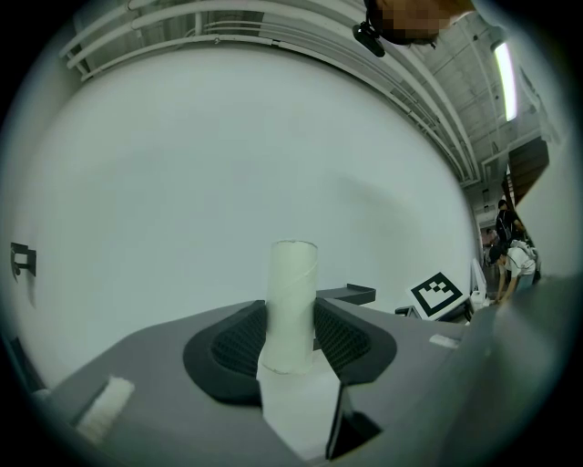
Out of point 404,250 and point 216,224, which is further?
point 404,250

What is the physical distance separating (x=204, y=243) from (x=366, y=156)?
55.8cm

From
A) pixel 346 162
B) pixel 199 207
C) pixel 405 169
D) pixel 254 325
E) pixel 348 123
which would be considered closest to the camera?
pixel 254 325

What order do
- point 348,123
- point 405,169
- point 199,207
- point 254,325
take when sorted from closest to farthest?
point 254,325
point 199,207
point 348,123
point 405,169

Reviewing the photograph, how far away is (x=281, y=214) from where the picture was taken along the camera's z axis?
28.6 centimetres

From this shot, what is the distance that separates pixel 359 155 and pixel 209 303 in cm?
58.5

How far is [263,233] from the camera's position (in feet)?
0.881

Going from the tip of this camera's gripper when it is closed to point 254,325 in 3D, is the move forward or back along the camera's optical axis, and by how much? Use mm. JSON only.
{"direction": "back", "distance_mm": 22}

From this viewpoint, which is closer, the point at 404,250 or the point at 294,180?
the point at 294,180

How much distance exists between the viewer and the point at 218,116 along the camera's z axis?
0.282 m

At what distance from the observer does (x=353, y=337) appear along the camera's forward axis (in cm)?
6.2

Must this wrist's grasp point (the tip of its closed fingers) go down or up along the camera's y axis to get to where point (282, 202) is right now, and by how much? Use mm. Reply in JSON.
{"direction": "up", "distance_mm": 116}

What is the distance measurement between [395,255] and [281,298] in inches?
17.47

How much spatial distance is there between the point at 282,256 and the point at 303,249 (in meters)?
0.019

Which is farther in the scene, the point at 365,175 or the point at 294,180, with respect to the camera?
the point at 365,175

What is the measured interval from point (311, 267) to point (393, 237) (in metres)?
0.422

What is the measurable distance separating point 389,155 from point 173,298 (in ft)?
2.809

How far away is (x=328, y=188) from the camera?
338 millimetres

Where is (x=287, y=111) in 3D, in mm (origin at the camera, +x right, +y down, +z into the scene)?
(-13, -384, 356)

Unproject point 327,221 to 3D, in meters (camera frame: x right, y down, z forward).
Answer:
(0.086, -0.025, 0.319)

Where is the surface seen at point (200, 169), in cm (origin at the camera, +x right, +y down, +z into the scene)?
(-19.4, -13.5, 24.9)

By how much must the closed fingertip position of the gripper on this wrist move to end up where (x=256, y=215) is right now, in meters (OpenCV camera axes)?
(-0.078, -0.086, 0.160)

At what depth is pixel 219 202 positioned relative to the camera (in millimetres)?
251

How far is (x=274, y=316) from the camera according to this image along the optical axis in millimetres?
103

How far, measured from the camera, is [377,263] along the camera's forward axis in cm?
35.0

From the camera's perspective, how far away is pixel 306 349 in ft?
0.326

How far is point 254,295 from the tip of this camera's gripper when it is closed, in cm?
16.8
